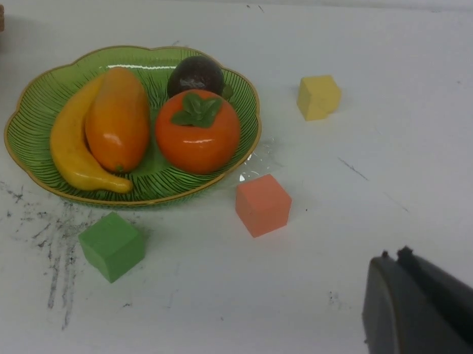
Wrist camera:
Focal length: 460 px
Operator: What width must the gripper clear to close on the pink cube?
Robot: 5.0cm
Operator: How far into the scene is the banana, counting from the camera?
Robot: 42.4cm
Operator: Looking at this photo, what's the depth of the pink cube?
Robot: 39.6cm
